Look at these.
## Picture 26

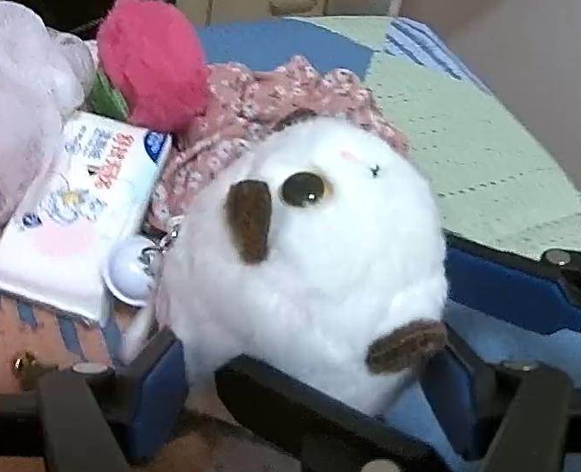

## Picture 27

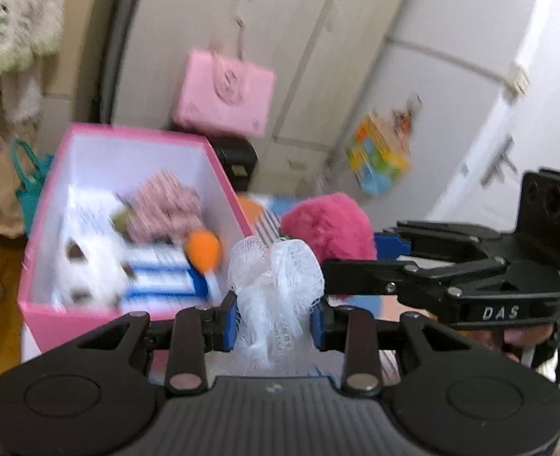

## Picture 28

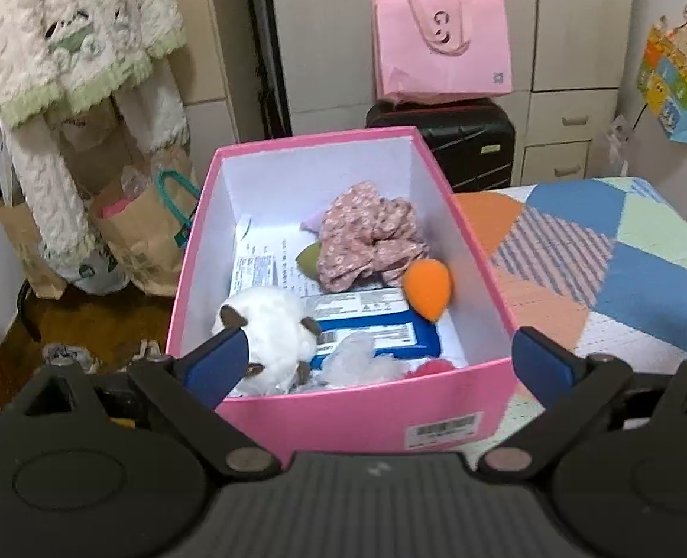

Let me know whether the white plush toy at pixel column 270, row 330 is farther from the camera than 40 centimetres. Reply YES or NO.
NO

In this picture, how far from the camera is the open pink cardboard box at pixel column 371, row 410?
22.9 centimetres

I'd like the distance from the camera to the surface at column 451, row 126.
92.4 centimetres

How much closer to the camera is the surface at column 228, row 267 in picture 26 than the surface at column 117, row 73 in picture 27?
67.5 centimetres

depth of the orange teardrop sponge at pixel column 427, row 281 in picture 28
34.8 centimetres

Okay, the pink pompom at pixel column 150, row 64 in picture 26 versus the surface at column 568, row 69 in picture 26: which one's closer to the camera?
The pink pompom at pixel column 150, row 64 in picture 26

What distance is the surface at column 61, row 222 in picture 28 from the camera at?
75.9 centimetres

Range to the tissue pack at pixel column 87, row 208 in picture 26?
20.7 centimetres

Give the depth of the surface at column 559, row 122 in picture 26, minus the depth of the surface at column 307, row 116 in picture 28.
-21.8 centimetres

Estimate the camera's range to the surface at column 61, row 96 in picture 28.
60.6 centimetres

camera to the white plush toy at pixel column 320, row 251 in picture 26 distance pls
12.8 centimetres

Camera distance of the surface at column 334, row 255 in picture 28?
36.1 centimetres

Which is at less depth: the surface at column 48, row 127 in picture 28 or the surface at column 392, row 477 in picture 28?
The surface at column 392, row 477 in picture 28

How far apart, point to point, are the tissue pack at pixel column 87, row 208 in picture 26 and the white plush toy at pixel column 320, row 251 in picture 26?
10.9 centimetres

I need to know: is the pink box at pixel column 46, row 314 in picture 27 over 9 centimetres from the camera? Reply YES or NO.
YES

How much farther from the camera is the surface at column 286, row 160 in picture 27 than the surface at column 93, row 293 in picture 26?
118.4 centimetres

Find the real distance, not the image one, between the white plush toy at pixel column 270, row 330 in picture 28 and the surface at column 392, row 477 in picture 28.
23.5 centimetres

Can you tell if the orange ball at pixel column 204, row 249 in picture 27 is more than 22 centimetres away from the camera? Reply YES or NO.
YES

